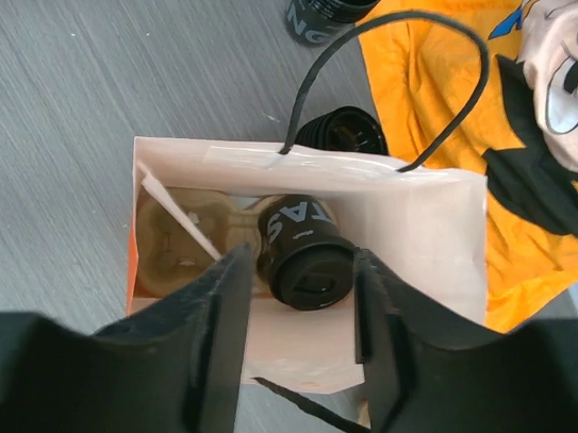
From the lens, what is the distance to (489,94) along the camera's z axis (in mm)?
422

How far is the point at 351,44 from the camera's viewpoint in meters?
0.535

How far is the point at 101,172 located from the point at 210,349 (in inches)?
15.91

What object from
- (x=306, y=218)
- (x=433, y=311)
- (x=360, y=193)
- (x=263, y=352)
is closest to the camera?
(x=433, y=311)

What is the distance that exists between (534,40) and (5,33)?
50.4 cm

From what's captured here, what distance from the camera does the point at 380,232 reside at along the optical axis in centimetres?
37.4

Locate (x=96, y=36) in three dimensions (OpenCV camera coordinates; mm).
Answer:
(-202, -189, 440)

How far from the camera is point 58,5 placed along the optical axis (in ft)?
1.412

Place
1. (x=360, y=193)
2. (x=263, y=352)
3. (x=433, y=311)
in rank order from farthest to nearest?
1. (x=360, y=193)
2. (x=263, y=352)
3. (x=433, y=311)

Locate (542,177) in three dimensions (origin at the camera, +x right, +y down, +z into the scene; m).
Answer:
(0.265, -0.041, 0.419)

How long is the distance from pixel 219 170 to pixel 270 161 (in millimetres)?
53

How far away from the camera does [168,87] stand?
46.1cm

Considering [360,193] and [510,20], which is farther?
[510,20]

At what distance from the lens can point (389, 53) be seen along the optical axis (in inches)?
21.34

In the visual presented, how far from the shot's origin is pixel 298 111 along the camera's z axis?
0.203 meters

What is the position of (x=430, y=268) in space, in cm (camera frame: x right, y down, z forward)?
(10.4, 3.8, 30.2)

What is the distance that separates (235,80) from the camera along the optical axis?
0.485 meters

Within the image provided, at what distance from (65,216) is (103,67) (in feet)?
0.525

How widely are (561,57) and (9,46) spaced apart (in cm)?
52.2

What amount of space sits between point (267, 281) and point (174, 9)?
32.2 cm

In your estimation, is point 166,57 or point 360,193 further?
point 166,57

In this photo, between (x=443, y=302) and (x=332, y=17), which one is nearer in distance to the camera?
(x=443, y=302)

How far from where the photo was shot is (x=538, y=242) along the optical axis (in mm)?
479
